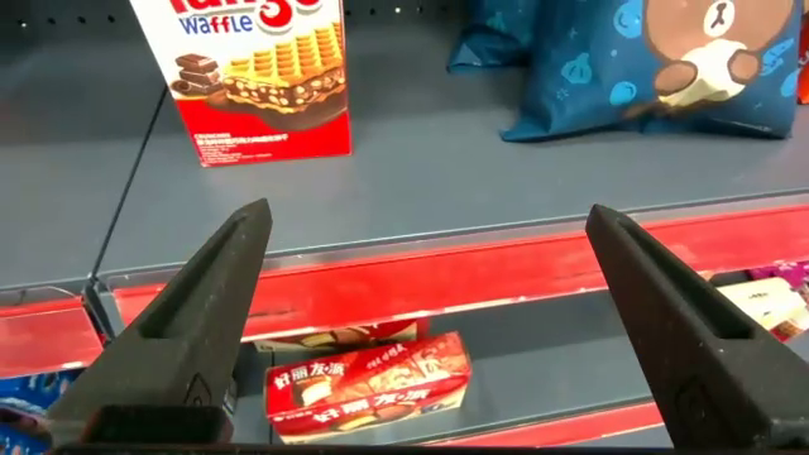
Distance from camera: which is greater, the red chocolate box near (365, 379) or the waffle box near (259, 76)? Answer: red chocolate box
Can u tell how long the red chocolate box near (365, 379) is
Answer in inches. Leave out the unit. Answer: 9.3
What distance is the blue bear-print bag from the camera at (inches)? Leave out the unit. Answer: 9.7
